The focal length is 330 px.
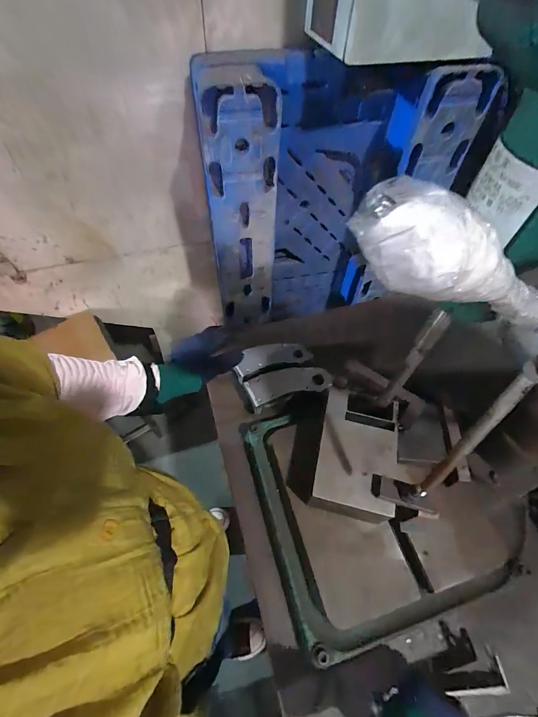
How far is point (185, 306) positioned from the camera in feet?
3.63

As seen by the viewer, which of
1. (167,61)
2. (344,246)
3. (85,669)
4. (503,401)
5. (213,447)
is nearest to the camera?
(85,669)

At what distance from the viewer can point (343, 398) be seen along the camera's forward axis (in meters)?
0.54

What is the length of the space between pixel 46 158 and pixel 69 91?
14.0cm

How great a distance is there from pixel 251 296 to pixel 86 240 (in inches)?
17.59

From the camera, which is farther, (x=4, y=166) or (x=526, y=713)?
(x=4, y=166)

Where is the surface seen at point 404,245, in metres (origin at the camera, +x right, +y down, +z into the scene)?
(0.048, -0.040, 0.116)

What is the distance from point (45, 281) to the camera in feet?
2.95

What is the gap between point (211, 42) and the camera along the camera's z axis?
0.60m

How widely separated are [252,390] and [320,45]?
66.5cm

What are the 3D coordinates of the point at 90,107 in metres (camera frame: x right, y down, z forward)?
(-0.352, -0.495, 0.649)

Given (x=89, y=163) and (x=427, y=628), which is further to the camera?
(x=89, y=163)

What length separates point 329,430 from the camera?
51.9 cm

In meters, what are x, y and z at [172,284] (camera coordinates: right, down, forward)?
(-0.301, -0.231, 1.025)

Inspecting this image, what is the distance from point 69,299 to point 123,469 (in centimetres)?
84.5

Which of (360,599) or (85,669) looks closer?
(85,669)

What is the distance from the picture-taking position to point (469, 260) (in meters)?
0.12

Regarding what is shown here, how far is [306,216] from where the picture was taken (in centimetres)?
90.4

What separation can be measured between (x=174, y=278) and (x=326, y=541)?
0.82 metres

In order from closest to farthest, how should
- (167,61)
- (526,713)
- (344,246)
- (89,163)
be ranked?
(526,713) < (167,61) < (89,163) < (344,246)

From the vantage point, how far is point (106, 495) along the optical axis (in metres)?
0.25

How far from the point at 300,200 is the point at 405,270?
823 millimetres

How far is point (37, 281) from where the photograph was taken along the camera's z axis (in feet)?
2.92
